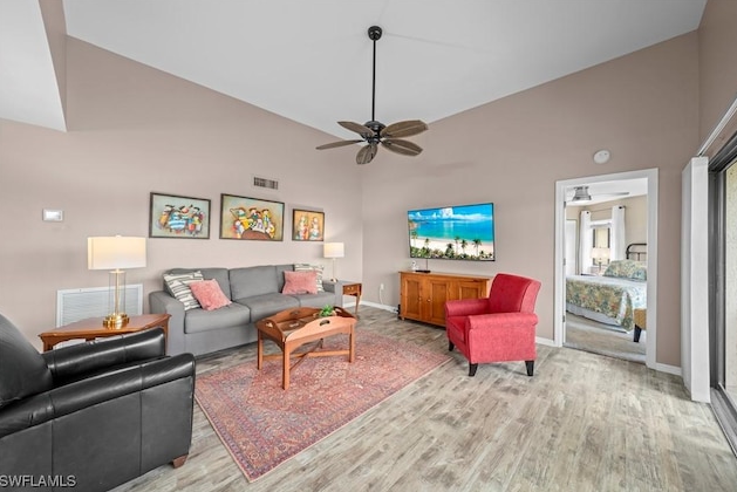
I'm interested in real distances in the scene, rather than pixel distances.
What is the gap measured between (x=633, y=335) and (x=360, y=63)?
4.99m

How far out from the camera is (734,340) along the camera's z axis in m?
2.33

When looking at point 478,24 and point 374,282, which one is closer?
point 478,24

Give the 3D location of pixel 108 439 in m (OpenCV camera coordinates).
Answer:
(-1.21, 0.90, 1.36)

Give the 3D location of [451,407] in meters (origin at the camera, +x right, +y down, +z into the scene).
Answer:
(0.65, 1.26, 2.26)

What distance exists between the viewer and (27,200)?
2807 millimetres

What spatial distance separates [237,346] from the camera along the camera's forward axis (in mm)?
3481

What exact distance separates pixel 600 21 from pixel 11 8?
4.37 meters

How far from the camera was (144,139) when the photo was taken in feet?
11.4

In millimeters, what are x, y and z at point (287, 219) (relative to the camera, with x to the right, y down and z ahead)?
(-1362, -446, 4887)

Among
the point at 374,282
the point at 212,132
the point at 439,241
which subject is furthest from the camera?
the point at 374,282

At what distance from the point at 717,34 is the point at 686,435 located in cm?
301

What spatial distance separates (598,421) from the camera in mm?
2080

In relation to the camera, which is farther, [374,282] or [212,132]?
[374,282]

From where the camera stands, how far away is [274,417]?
6.89 ft

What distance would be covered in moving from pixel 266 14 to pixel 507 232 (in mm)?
3739

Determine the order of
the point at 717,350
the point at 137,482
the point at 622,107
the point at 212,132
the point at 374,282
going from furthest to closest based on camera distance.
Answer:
the point at 374,282, the point at 212,132, the point at 622,107, the point at 717,350, the point at 137,482

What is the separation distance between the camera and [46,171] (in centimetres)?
289

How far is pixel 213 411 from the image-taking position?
7.16ft

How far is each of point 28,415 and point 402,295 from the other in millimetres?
4118

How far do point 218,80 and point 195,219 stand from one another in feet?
6.03

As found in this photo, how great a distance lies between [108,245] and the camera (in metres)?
2.52

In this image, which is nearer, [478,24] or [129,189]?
[478,24]
